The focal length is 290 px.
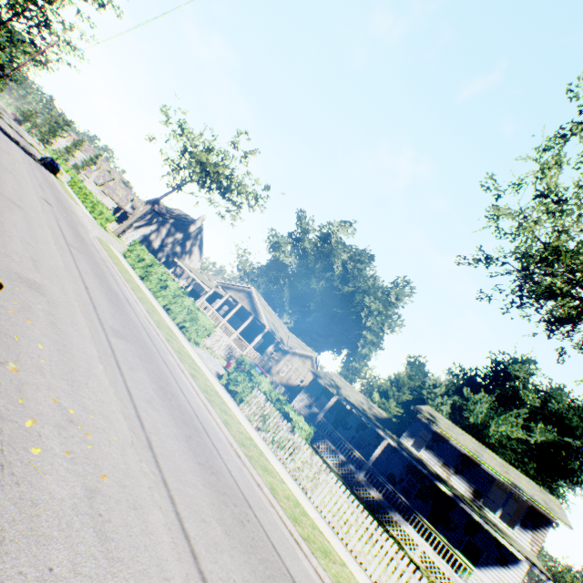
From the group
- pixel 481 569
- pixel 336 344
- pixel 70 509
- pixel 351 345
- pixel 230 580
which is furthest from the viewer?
pixel 336 344

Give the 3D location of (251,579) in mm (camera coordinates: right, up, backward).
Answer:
(-649, -4721, -4773)

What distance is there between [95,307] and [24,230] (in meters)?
4.10

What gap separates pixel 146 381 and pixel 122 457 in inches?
136

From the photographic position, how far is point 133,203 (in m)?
57.0

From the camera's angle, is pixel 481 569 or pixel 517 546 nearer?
pixel 517 546

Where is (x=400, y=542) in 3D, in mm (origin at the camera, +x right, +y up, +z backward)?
(6774, -15618, -18141)

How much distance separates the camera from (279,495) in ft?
27.8

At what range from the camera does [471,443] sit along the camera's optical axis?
83.5ft

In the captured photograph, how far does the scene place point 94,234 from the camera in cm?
2342

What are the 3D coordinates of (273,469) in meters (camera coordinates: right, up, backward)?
(-0.61, -6.10, -9.99)

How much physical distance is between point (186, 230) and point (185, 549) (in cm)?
5260

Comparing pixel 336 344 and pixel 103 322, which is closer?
pixel 103 322

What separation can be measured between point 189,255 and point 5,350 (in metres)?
52.8

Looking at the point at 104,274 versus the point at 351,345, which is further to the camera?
the point at 351,345

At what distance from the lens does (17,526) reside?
2801 mm

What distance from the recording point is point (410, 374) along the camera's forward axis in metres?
44.2

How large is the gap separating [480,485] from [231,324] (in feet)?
90.4

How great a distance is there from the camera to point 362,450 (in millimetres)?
26219

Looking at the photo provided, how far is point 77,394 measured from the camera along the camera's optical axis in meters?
5.15

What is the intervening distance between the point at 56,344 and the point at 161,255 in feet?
160

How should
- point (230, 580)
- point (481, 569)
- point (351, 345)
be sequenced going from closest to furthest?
1. point (230, 580)
2. point (481, 569)
3. point (351, 345)

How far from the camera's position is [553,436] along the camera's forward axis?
1282 inches
